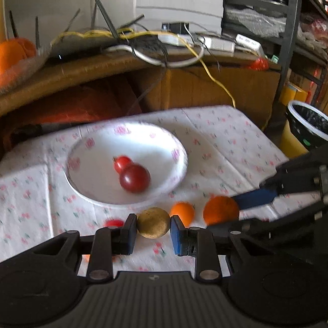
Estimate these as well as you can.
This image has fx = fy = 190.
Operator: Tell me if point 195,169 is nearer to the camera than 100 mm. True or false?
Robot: false
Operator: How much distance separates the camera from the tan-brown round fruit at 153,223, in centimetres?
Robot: 14.2
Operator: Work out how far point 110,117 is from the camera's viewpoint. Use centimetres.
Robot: 39.4
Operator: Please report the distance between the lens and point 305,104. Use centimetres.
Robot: 59.8
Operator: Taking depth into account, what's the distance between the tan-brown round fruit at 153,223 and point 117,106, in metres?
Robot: 0.378
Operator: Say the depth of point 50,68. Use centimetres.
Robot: 28.5
